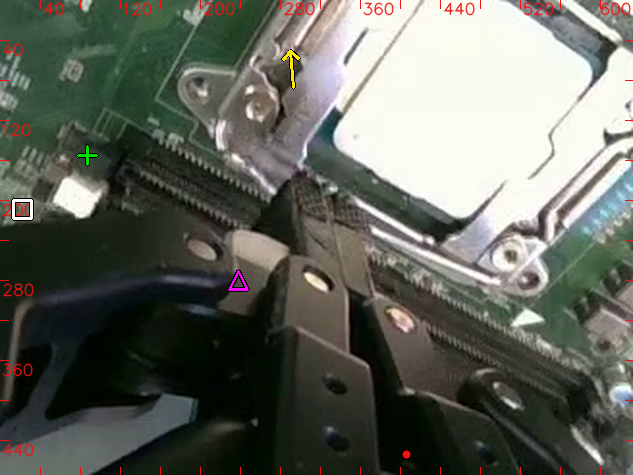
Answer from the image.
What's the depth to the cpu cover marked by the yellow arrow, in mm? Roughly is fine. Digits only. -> 158
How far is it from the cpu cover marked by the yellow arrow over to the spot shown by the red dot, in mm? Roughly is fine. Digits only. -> 90
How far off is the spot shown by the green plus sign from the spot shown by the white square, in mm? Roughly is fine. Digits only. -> 36
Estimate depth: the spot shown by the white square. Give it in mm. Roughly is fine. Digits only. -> 182
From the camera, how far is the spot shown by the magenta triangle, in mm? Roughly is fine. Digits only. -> 116
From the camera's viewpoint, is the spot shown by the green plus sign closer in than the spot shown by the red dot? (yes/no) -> No
